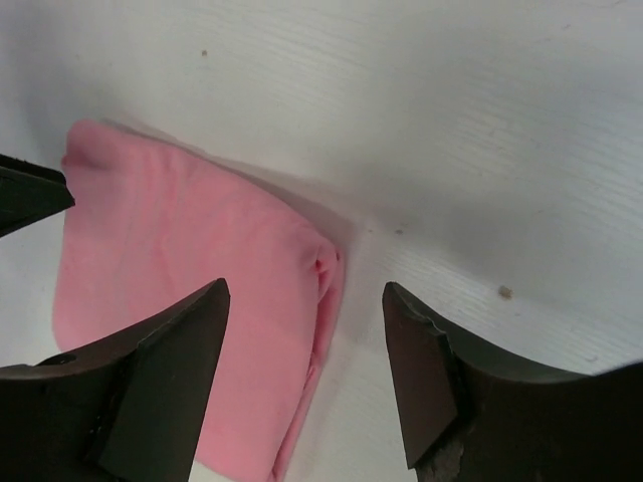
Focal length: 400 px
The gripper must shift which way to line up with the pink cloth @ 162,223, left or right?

left

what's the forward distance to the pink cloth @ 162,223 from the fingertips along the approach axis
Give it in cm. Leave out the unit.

8.5

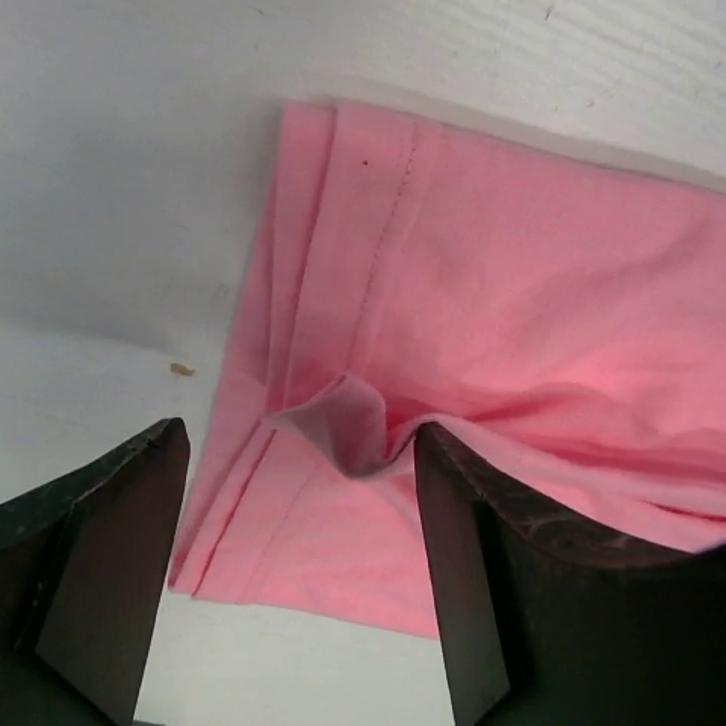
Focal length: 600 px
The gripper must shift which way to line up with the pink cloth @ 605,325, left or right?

right

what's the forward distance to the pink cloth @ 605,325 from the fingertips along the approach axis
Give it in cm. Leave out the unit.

2.9

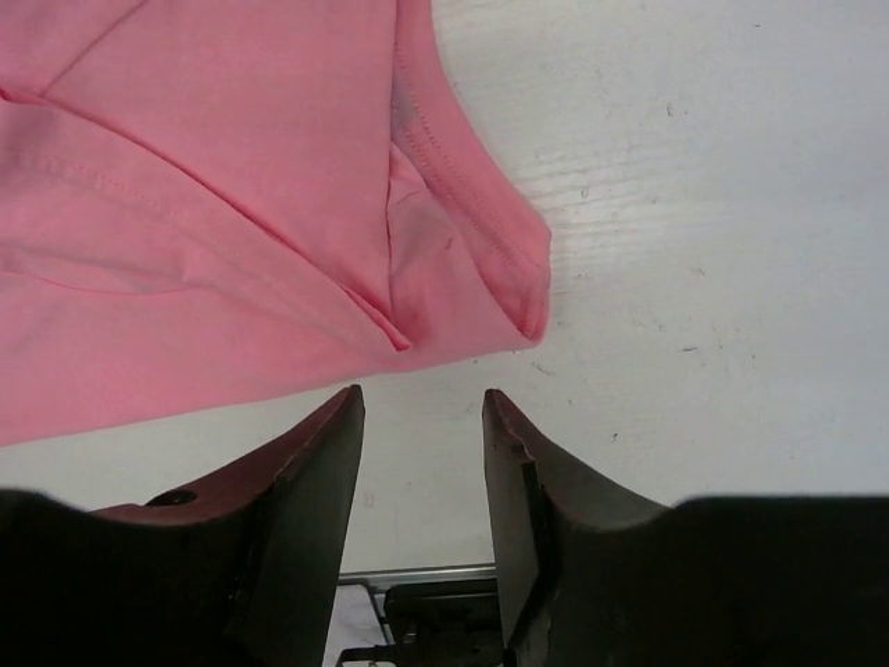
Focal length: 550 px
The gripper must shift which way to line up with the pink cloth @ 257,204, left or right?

left

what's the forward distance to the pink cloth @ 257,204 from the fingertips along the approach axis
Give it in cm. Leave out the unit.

9.8

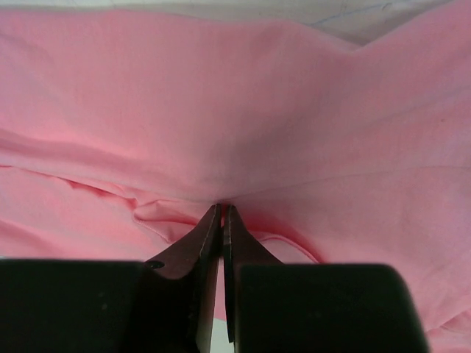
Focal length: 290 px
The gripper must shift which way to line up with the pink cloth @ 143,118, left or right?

left

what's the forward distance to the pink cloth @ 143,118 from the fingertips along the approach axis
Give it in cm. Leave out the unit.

4.0

